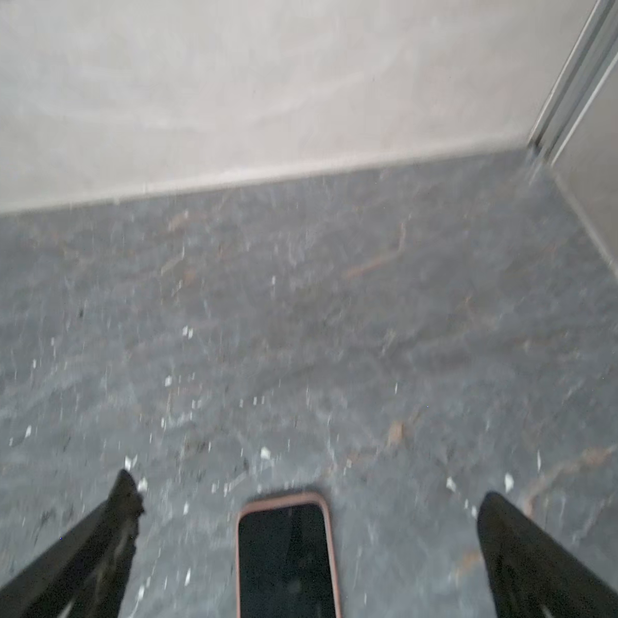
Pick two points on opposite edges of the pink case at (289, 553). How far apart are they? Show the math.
Real size ≈ 7.6 cm
Edges: (236, 553), (334, 553)
Size in the image = 334 − 236 = 98 px
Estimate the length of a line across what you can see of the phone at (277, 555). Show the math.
Real size ≈ 7.6 cm
Edges: (236, 558), (334, 553)
Size in the image = √((334 − 236)² + (558 − 553)²) = 98 px
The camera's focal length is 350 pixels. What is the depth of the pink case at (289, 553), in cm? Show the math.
Distance from the camera = focal length × real size ÷ size in the image = 350 × 7.6 ÷ 98 = 27.1 cm
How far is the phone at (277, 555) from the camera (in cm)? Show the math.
Distance from the camera = focal length × real size ÷ size in the image = 350 × 7.6 ÷ 98 = 27.1 cm
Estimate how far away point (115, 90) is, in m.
0.40
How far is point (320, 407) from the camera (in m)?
0.33
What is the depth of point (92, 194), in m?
0.49
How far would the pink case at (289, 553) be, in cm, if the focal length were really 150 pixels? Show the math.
Distance from the camera = focal length × real size ÷ size in the image = 150 × 7.6 ÷ 98 = 11.6 cm
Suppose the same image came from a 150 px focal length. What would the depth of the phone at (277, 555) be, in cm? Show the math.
Distance from the camera = focal length × real size ÷ size in the image = 150 × 7.6 ÷ 98 = 11.6 cm
